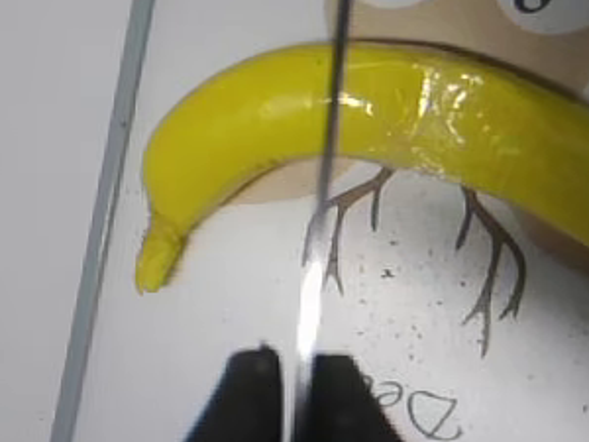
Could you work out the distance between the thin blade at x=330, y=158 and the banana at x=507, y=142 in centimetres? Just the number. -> 6
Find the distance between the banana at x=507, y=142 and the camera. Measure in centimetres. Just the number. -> 26
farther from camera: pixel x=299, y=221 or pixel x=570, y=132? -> pixel x=299, y=221
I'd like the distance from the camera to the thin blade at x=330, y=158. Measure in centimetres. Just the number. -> 30
